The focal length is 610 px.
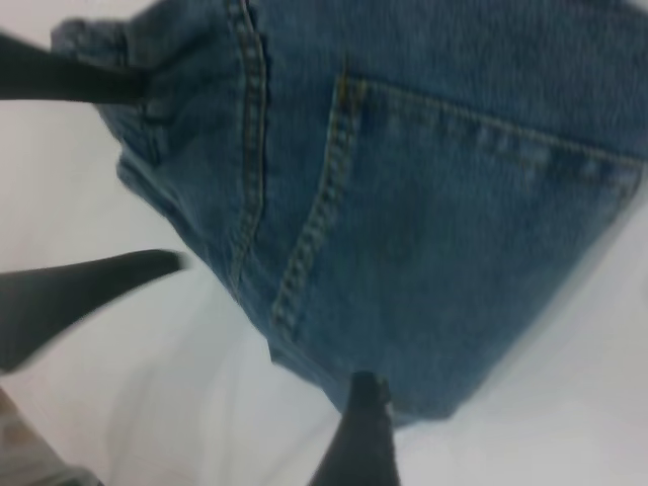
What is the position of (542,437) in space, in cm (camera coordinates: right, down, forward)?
(10.2, 8.7, 28.5)

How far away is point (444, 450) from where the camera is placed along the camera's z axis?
32.5 cm

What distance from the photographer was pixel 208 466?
0.46 m

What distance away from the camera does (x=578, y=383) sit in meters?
0.27

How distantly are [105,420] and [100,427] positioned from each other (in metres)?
0.01

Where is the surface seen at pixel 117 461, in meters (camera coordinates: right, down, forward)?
(-0.178, 0.189, 0.550)

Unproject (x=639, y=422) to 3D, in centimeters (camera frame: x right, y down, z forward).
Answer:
(13.1, 7.1, 25.4)

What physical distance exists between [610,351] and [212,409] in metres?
0.28

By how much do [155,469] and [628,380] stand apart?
38.9 centimetres

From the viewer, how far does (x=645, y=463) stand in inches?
9.99

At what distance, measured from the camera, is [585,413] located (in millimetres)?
269

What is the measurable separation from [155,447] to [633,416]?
376mm

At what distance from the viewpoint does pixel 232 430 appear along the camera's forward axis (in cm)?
43.5

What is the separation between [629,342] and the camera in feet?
0.83

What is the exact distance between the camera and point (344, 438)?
0.10 metres

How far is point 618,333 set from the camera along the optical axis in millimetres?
257
